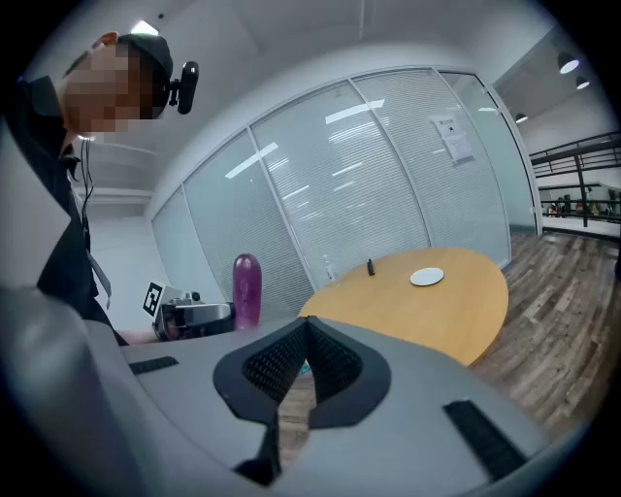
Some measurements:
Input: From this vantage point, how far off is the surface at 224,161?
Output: 126.5 cm.
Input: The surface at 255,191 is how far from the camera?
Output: 125.7 cm.
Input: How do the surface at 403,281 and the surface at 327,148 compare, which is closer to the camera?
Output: The surface at 403,281.
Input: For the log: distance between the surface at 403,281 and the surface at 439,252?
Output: 33.9 cm.
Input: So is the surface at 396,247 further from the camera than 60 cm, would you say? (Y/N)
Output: Y.
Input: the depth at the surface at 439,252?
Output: 71.3 cm.
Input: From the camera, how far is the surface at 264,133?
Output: 116.0 cm.
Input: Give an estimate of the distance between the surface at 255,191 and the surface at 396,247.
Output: 132.5 cm.
